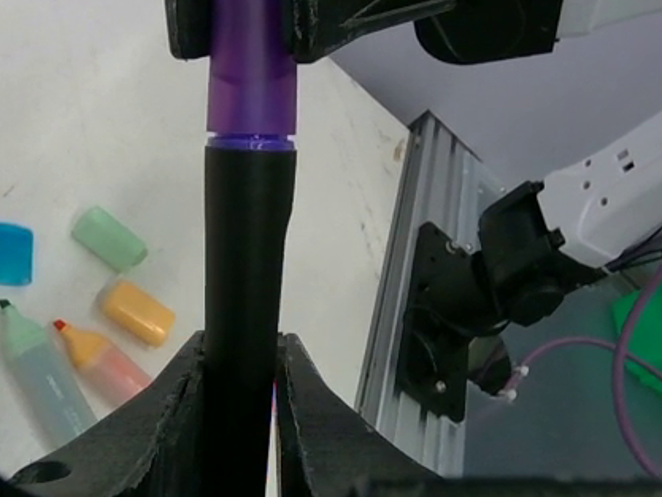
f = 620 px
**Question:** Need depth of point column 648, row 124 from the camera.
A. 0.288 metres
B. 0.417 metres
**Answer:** B.

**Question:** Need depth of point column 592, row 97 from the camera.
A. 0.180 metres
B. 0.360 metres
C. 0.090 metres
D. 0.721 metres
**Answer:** D.

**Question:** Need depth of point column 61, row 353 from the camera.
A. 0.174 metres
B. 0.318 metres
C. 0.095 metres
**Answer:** B.

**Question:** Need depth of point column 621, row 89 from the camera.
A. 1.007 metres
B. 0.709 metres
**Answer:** B.

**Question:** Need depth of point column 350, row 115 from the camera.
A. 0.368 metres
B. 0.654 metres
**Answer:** B.

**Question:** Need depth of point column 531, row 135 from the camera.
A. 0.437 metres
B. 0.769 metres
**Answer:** B.

